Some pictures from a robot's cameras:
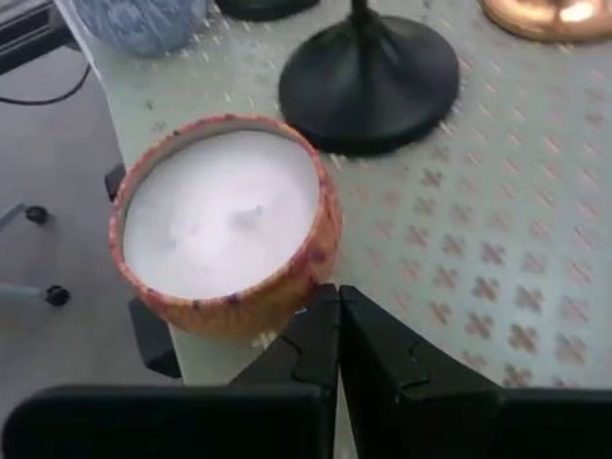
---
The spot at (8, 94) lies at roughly 1890 mm from the camera.
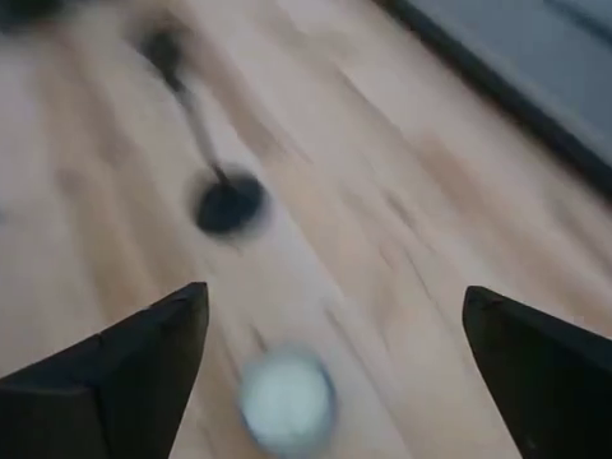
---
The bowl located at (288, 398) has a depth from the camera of 248 mm.
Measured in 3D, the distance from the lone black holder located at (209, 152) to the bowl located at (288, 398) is 237 mm.
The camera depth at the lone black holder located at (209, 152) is 387 mm.
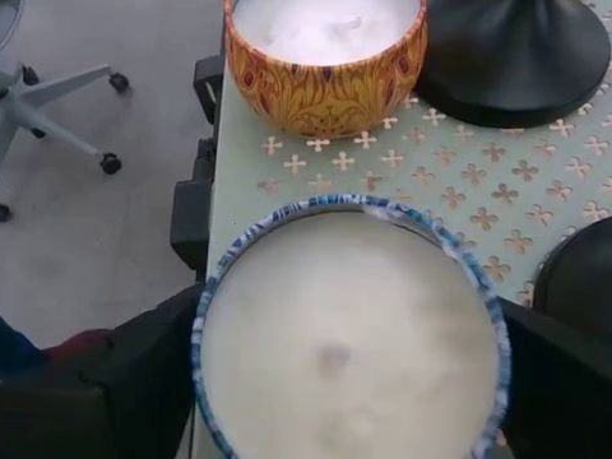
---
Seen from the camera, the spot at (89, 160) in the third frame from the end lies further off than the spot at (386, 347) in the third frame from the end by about 1512 mm.
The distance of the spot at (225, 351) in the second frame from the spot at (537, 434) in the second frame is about 249 mm.
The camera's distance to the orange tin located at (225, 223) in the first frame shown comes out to 117 mm.
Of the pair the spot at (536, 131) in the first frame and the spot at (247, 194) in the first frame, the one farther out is the spot at (536, 131) in the first frame.
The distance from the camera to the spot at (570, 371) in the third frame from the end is 104 mm.
